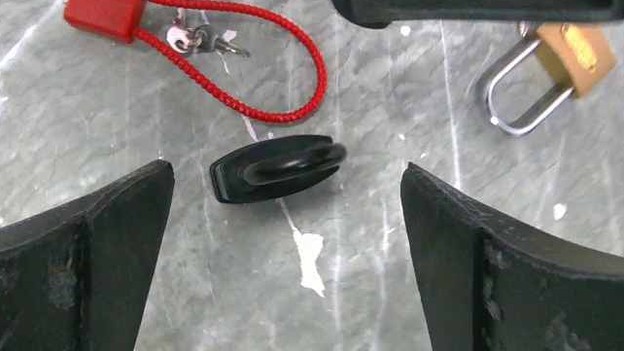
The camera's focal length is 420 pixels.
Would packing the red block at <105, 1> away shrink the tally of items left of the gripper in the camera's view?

Yes.

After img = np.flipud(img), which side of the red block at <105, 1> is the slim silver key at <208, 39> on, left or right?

Right.

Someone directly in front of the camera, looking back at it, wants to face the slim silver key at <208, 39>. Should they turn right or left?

Right.

